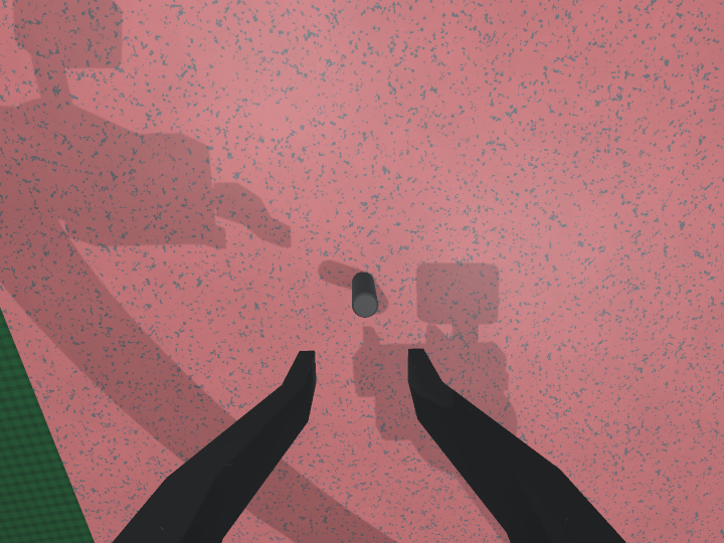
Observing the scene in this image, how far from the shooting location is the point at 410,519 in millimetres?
357

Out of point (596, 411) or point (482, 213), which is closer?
point (482, 213)

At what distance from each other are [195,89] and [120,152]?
6.7 centimetres

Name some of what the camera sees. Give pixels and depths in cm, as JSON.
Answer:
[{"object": "cylinder", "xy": [364, 295], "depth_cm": 24.8}]

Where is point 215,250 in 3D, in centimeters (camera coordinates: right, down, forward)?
(-10.5, -1.5, 29.1)

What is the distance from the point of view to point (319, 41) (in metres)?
0.26

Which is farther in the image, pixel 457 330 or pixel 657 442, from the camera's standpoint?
pixel 657 442

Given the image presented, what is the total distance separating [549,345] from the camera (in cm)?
31.6

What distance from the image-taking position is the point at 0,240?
11.23 inches

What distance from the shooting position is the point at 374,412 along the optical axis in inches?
12.92

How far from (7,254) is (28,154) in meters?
0.07

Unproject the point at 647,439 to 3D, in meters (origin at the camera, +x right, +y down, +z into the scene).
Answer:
(0.241, 0.142, 0.341)

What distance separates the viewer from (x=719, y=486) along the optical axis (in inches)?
13.98

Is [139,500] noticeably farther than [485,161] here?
Yes

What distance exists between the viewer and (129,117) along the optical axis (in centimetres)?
26.6

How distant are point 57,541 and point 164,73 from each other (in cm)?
196.4

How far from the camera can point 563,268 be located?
300mm

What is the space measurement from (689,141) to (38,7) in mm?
432
